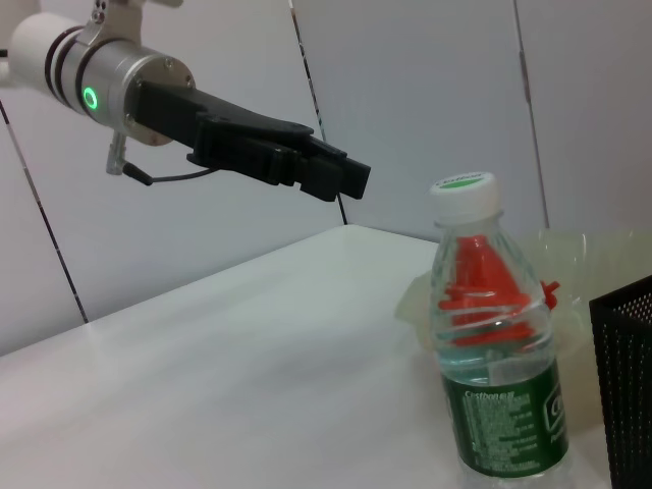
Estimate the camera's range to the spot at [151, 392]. ~0.58 metres.
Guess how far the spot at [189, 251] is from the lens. ~0.89 metres.
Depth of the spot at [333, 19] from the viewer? ~0.81 metres.
